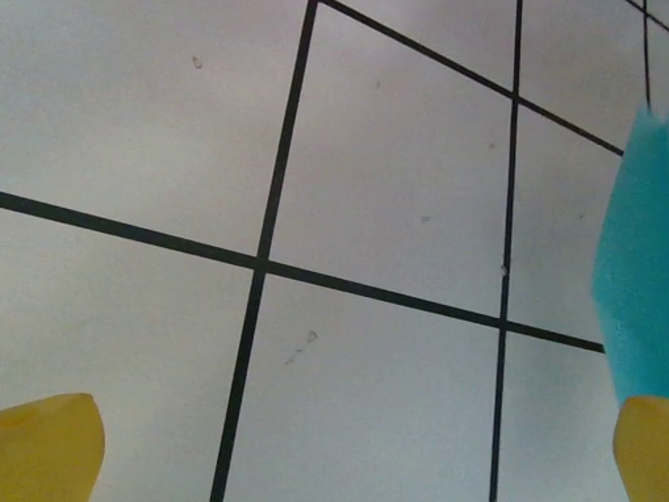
Query: Which lies at the greater depth: the point at [492, 308] or the point at [621, 4]?
Result: The point at [621, 4].
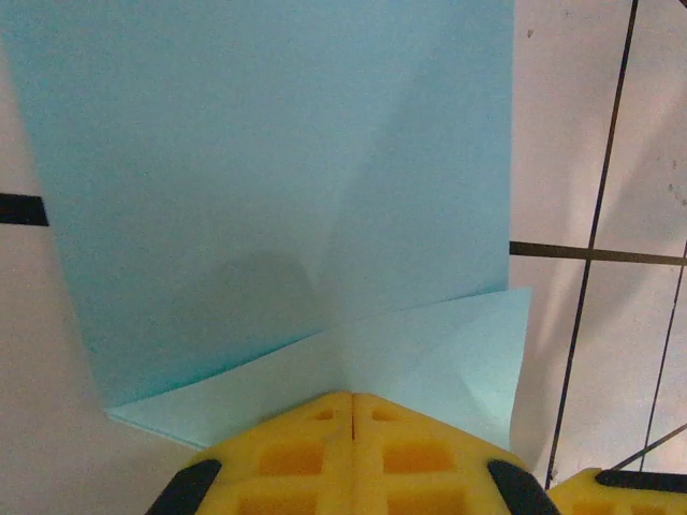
Query: Which lies at the greater depth: the point at [215, 146] or the point at [519, 156]?
Result: The point at [519, 156].
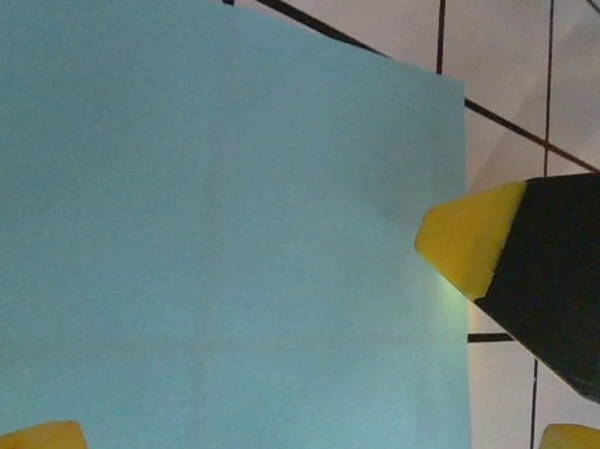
Query: Which lies at the greater depth: the sheet seen at [173, 267] or the point at [301, 406]?
Result: The point at [301, 406].
